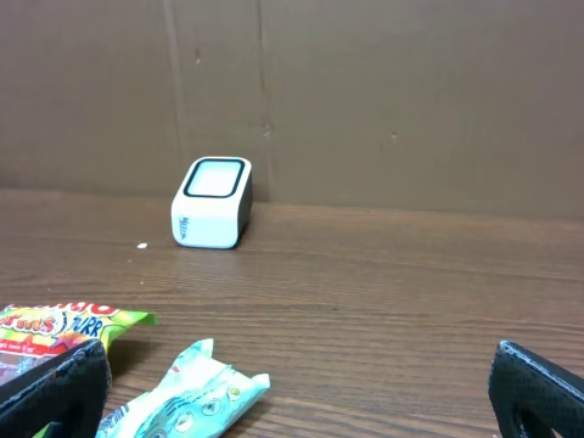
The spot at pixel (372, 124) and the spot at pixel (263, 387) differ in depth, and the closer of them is the spot at pixel (263, 387).
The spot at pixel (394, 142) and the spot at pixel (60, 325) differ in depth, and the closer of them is the spot at pixel (60, 325).
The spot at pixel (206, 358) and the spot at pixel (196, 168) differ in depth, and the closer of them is the spot at pixel (206, 358).
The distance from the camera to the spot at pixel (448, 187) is 60.0 cm.
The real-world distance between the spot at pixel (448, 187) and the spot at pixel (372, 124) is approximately 15.2 cm.
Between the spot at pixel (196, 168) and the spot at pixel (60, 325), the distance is 29.7 cm.
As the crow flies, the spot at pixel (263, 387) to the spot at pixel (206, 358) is 4.7 cm.
